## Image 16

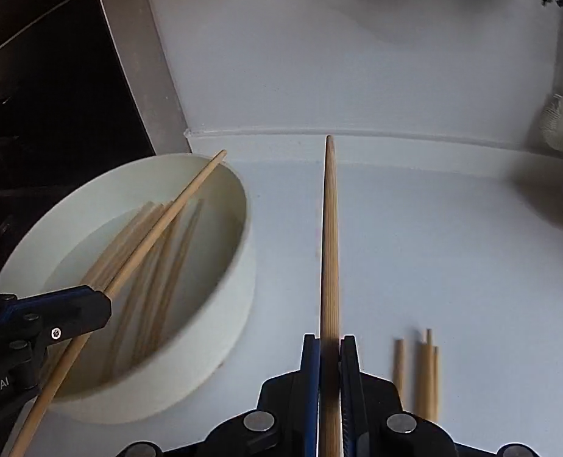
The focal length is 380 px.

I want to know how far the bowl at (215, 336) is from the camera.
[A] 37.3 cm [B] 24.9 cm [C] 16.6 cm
[B]
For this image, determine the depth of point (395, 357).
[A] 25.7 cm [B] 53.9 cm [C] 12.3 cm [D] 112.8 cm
[A]
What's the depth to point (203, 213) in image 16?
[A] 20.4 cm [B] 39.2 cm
[B]
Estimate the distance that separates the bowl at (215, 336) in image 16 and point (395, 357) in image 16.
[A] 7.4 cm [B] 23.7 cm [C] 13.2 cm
[C]
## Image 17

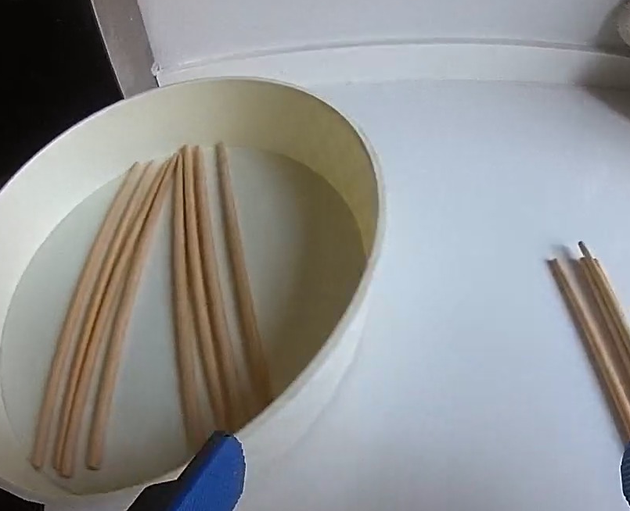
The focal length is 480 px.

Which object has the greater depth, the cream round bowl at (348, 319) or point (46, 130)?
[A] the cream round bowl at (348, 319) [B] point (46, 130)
[B]
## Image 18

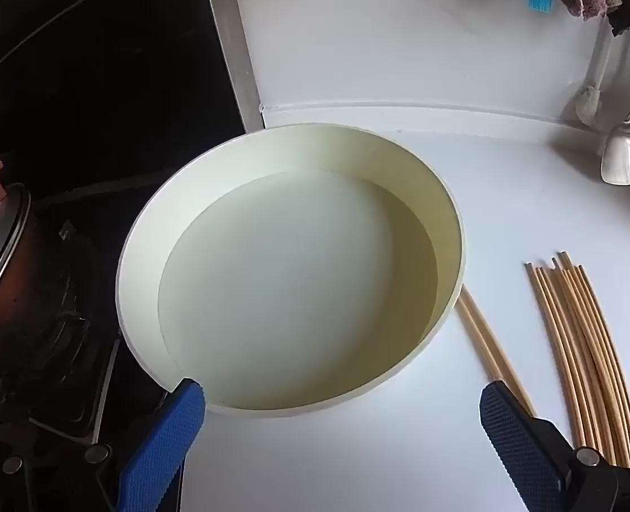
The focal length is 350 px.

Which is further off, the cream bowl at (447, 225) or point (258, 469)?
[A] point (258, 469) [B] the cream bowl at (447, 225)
[B]
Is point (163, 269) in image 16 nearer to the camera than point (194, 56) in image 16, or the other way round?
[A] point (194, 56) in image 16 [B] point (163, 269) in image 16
[B]
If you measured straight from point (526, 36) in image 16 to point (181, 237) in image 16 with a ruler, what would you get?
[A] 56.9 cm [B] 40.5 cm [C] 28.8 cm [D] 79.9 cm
[B]
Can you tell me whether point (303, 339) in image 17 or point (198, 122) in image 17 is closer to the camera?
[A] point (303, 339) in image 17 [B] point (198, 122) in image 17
[A]
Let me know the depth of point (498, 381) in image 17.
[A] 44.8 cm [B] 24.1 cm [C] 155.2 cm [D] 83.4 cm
[B]
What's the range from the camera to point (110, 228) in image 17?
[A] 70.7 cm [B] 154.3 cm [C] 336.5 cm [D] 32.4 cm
[D]
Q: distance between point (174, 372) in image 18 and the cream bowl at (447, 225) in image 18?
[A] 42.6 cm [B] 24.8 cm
[B]
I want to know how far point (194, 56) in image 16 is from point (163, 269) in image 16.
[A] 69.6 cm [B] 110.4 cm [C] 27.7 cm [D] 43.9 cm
[C]
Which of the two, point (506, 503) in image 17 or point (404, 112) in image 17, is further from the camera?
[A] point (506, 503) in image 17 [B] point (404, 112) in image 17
[B]
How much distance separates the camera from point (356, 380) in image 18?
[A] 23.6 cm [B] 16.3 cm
[A]
